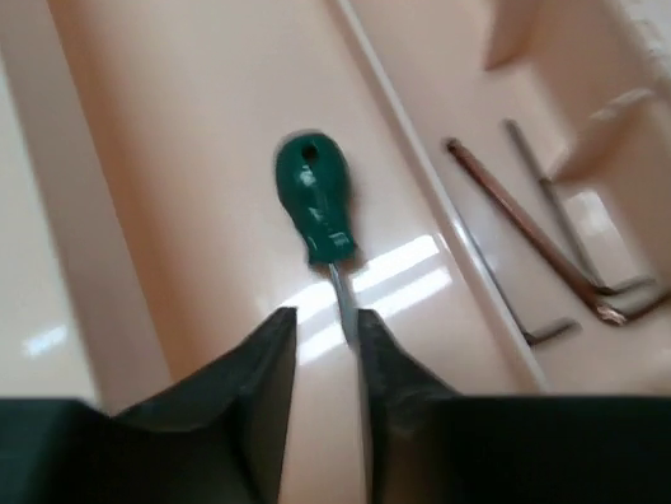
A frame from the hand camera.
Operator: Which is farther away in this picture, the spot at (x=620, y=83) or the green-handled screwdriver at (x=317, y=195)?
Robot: the spot at (x=620, y=83)
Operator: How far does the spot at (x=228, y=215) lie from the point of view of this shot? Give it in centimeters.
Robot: 25.1 cm
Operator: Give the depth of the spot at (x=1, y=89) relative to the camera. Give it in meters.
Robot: 0.213 m
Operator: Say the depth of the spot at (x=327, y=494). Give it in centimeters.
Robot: 21.8 cm
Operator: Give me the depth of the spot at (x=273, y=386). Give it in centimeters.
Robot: 10.7 cm
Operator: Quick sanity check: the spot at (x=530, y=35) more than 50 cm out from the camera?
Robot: no
